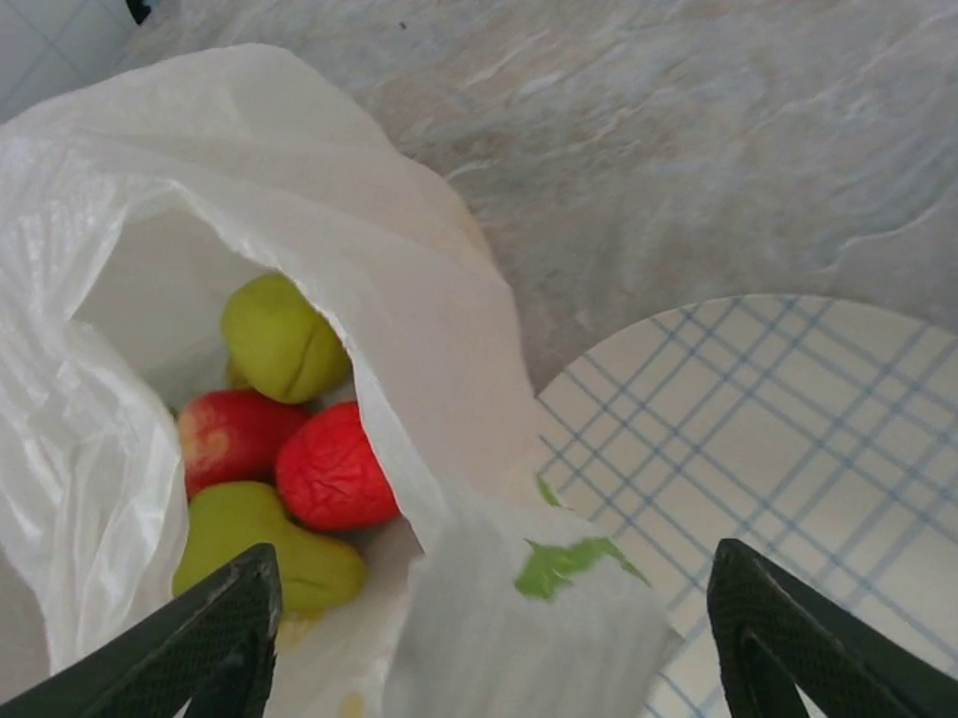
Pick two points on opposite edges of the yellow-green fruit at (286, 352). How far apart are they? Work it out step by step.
Actual span: about 6.9 cm
Opposite edges: (235, 294), (322, 393)
Span in pixels = sqrt((322 - 235)^2 + (393 - 294)^2) = 132 px
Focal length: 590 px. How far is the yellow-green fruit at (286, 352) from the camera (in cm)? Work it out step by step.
Distance from the camera = focal length * actual span / span in pixels = 590 * 6.9 / 132 = 30.8 cm
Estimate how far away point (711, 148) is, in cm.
33.6
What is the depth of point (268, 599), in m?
0.093
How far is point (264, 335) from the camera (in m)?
0.297
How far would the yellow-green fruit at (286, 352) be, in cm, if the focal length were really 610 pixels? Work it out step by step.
Distance from the camera = focal length * actual span / span in pixels = 610 * 6.9 / 132 = 31.9 cm
